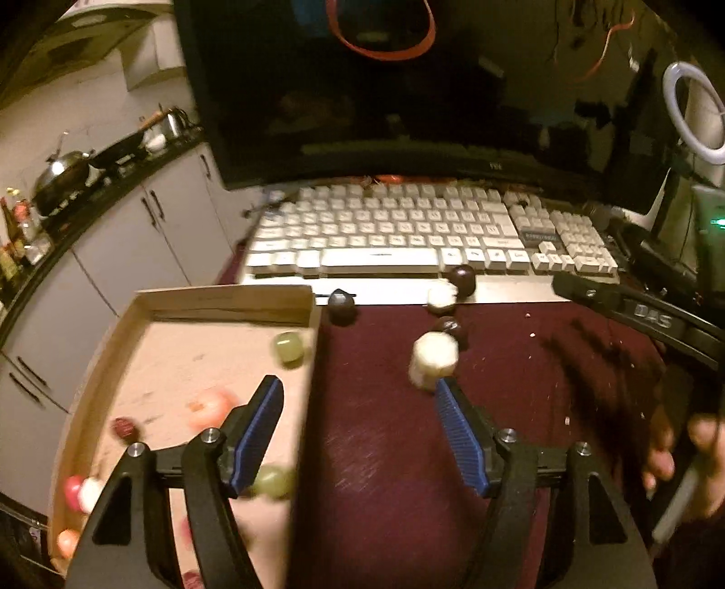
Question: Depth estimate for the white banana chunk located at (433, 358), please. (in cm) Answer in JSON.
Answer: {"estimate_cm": 16.5}

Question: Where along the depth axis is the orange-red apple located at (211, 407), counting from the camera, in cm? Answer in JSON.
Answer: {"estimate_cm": 14.6}

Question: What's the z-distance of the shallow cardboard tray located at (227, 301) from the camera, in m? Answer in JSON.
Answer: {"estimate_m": 0.223}

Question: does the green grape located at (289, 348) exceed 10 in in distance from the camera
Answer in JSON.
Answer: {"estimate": false}

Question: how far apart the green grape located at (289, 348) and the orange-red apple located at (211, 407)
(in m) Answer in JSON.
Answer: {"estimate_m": 0.071}

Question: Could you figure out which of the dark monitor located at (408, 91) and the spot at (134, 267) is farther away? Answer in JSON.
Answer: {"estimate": "spot at (134, 267)"}

